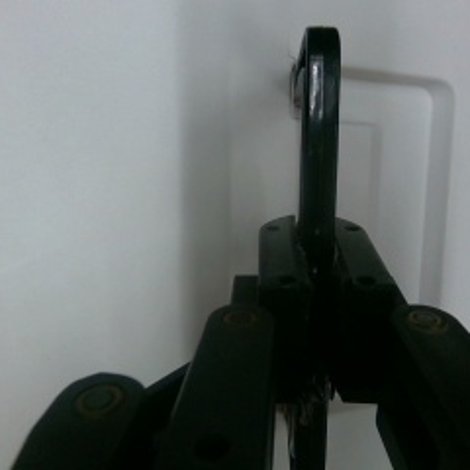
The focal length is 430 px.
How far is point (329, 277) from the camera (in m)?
0.090
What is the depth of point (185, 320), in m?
0.282
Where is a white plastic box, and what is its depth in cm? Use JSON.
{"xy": [126, 126], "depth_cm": 25.5}
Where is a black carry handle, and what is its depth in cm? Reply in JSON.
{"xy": [316, 71], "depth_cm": 8.3}
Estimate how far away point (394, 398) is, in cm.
7.4
